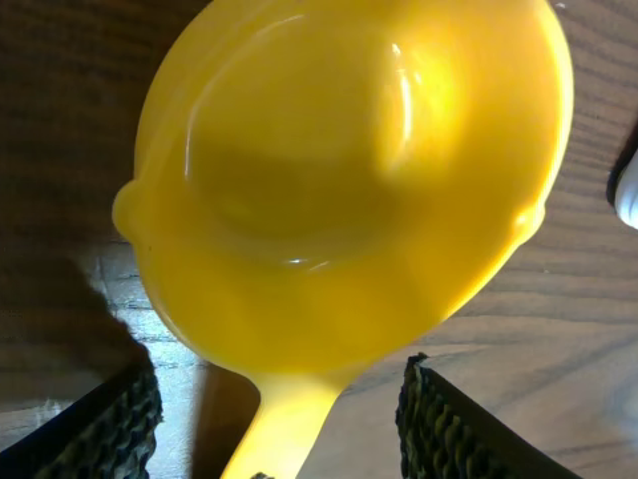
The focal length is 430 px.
* **lens-to-point at (548, 77) distance:** 0.071 metres
* **far object the point at (437, 159) vs the point at (459, 373):** the point at (459, 373)
* **point-to-point distance the point at (548, 77)–the point at (9, 237):** 0.092 metres
* **est. distance the point at (459, 373) to the point at (437, 159):** 0.089 metres
* **depth at the point at (9, 237):** 0.068 metres
* **distance from camera to the point at (1, 230):** 0.067 metres
* **Euclidean the point at (398, 79)–the point at (1, 230):** 0.074 metres
